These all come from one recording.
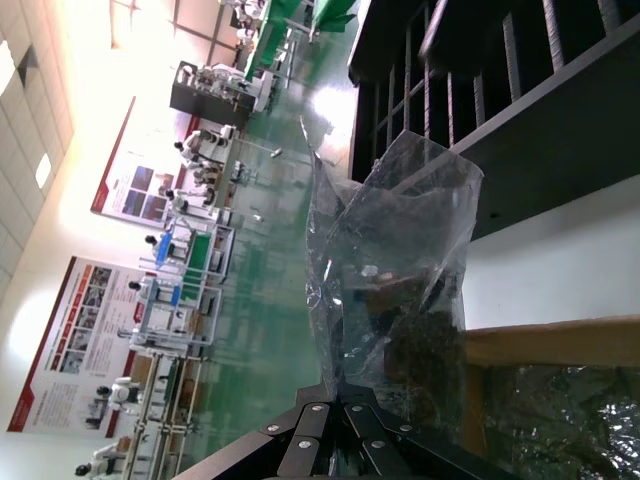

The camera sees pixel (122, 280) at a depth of 680 cm.
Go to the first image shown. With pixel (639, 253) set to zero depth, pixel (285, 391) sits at 274 cm.
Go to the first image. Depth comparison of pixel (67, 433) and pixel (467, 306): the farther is pixel (67, 433).
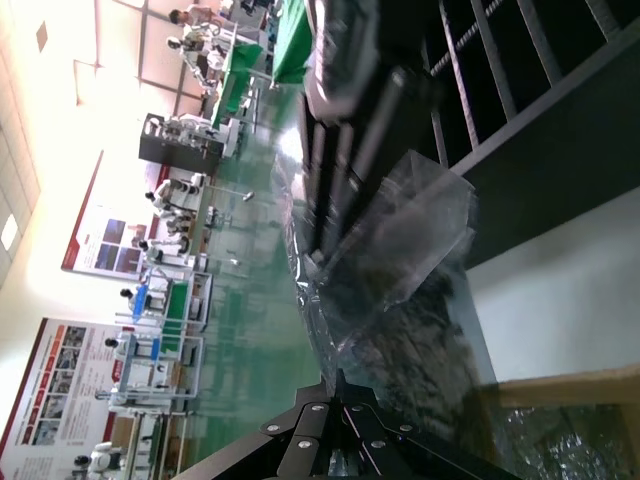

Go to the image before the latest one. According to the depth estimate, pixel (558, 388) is 34 cm from the camera.
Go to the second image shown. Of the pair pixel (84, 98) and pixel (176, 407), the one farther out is pixel (84, 98).
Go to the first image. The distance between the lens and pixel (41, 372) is 609 cm.
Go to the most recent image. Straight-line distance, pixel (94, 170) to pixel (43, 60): 202 cm.
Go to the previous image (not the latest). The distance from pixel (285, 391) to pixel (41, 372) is 516 cm.
